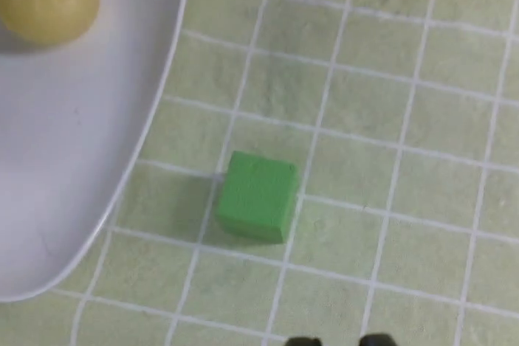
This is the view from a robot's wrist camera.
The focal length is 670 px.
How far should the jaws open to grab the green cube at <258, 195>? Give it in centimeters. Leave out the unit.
4
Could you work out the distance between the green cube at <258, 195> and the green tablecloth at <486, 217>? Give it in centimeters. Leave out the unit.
13
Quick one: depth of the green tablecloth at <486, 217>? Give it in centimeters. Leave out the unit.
36
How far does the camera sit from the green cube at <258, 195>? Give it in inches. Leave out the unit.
13
